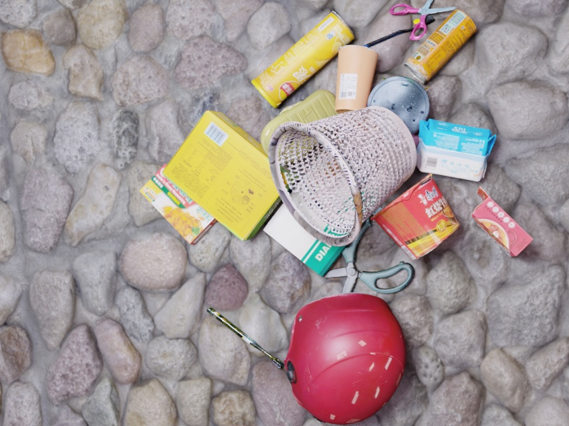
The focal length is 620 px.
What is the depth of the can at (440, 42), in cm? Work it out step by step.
Edge pixels: (469, 16), (411, 76)
Physical span across the view ≈ 15.9 cm
Apparent span = √((469 − 411)² + (76 − 16)²) = 83 px
Distance from the camera = focal length × physical span ÷ apparent span = 620 × 15.9 ÷ 83 = 118.8 cm
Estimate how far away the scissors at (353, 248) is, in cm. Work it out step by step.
Edge pixels: (345, 247), (398, 292)
Physical span across the view ≈ 13.0 cm
Apparent span = √((398 − 345)² + (292 − 247)²) = 70 px
Distance from the camera = focal length × physical span ÷ apparent span = 620 × 13.0 ÷ 70 = 115.1 cm
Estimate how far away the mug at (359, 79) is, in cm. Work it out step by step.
Edge pixels: (357, 45), (353, 110)
Physical span across the view ≈ 12.6 cm
Apparent span = √((357 − 353)² + (110 − 45)²) = 65 px
Distance from the camera = focal length × physical span ÷ apparent span = 620 × 12.6 ÷ 65 = 120.2 cm
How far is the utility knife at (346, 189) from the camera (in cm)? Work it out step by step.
Edge pixels: (311, 150), (385, 200)
Physical span across the view ≈ 17.3 cm
Apparent span = √((385 − 311)² + (200 − 150)²) = 89 px
Distance from the camera = focal length × physical span ÷ apparent span = 620 × 17.3 ÷ 89 = 120.5 cm
